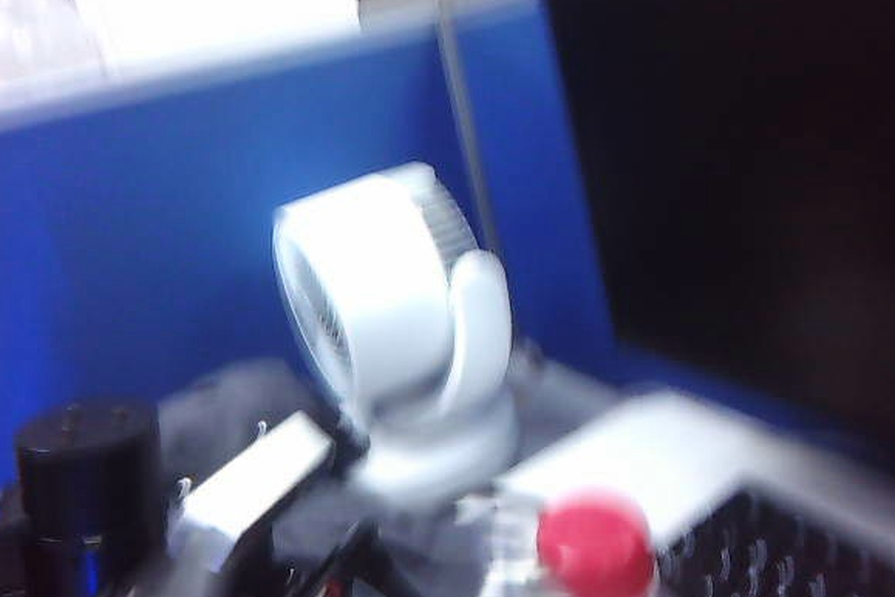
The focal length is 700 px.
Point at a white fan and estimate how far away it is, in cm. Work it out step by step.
Pixel: (399, 308)
Edge pixels: (318, 370), (507, 299)
Size in pixels = sqrt((507 - 318)^2 + (370 - 299)^2) = 202 px
Physical size: about 17.9 cm
Depth = focal length * physical size / size in pixels = 700 * 17.9 / 202 = 62.0 cm
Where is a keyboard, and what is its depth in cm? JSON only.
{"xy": [756, 569], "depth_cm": 39.9}
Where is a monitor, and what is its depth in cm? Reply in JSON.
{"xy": [728, 22], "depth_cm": 30.4}
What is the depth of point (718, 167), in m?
0.34
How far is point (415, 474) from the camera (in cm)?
61.0
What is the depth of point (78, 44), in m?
2.04
